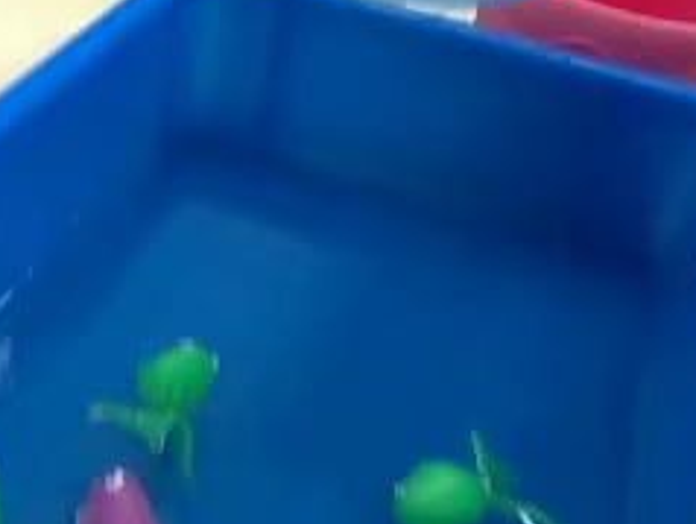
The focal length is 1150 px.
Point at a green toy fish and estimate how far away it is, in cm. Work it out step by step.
Position in the image: (174, 379)
Opposite edges: (143, 439), (199, 347)
Size in the image = √((199 − 143)² + (439 − 347)²) = 108 px
True size ≈ 2.6 cm
Depth = focal length × true size / size in the image = 1150 × 2.6 / 108 = 27.7 cm
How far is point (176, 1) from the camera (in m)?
0.349
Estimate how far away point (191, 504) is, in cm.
25.1
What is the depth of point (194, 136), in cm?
38.0
